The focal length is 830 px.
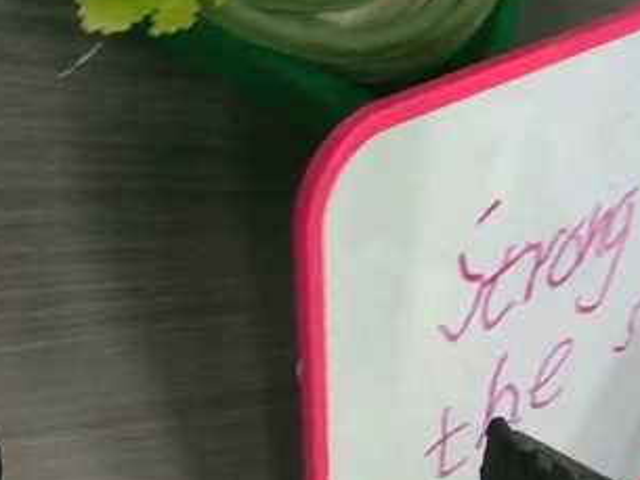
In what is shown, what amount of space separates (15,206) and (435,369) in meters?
0.168

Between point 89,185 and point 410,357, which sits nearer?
point 410,357

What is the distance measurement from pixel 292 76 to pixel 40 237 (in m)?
0.114

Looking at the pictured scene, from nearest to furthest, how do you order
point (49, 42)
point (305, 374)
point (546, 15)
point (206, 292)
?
point (305, 374) < point (49, 42) < point (206, 292) < point (546, 15)

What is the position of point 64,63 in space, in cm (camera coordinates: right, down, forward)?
(-10.1, -6.9, 32.9)

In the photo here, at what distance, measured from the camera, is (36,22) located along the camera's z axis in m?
0.325

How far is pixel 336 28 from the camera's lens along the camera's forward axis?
30.8 centimetres

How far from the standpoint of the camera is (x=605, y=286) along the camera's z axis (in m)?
0.325

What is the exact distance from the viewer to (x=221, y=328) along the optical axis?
13.91 inches

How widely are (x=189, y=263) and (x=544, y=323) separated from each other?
14.5cm

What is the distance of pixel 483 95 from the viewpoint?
0.757 feet

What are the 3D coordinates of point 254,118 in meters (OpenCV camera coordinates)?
(-0.029, -0.053, 0.376)

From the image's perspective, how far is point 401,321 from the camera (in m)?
0.246

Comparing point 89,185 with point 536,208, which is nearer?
point 536,208

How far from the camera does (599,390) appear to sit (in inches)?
14.29

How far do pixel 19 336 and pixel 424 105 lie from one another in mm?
180

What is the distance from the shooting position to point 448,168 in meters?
0.233

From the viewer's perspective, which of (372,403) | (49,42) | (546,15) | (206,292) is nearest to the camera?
(372,403)

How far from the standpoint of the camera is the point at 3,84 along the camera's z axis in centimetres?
31.4

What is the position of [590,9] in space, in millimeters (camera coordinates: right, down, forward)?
(158, -134, 516)

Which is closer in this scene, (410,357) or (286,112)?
(410,357)

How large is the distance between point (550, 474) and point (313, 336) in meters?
0.110

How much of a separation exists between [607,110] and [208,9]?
0.131 metres
